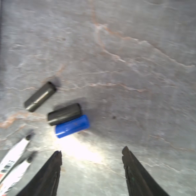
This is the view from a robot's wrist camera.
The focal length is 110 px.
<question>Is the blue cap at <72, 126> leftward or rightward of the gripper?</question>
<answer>left</answer>
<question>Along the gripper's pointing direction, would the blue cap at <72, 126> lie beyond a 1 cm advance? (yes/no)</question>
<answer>yes</answer>
